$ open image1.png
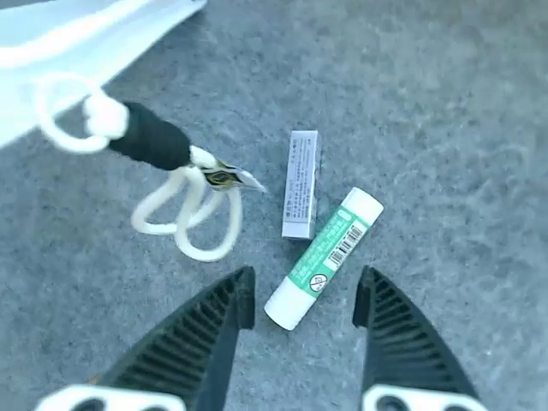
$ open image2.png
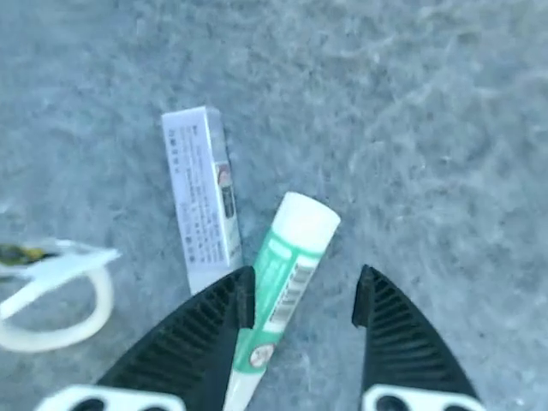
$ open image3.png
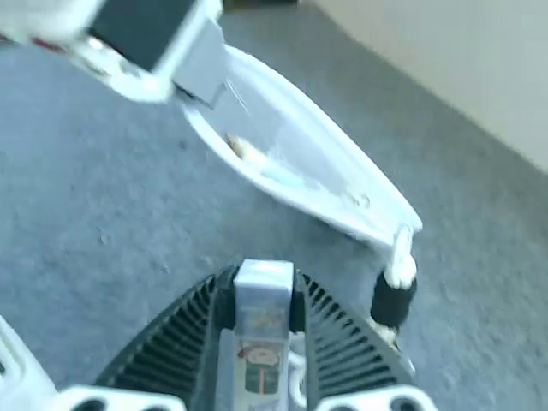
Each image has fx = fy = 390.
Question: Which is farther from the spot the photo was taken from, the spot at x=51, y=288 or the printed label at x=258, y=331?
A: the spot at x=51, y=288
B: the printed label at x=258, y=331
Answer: A

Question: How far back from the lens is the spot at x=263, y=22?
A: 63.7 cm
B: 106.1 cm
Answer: A

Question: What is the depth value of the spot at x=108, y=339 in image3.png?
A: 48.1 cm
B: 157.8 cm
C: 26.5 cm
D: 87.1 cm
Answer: C

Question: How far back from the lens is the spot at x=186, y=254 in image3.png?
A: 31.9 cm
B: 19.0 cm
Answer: A

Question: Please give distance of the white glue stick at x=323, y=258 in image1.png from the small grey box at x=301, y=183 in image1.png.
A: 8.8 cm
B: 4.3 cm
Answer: B

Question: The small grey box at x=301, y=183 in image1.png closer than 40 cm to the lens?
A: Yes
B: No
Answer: A

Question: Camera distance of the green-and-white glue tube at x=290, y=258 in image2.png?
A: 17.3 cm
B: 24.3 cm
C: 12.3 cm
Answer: C

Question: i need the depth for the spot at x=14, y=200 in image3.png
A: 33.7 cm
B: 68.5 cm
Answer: A

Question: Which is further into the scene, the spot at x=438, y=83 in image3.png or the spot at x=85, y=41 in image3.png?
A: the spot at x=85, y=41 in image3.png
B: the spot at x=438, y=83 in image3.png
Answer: B

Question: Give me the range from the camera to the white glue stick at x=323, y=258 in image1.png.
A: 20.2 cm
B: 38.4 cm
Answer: A

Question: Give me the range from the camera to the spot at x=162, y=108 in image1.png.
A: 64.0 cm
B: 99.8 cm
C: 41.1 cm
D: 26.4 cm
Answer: D

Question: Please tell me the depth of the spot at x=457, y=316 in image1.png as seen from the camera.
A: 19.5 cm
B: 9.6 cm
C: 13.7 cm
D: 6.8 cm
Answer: A

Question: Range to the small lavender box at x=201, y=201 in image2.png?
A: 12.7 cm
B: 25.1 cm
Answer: A

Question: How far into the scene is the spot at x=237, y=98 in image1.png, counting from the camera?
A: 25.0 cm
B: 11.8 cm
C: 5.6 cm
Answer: A

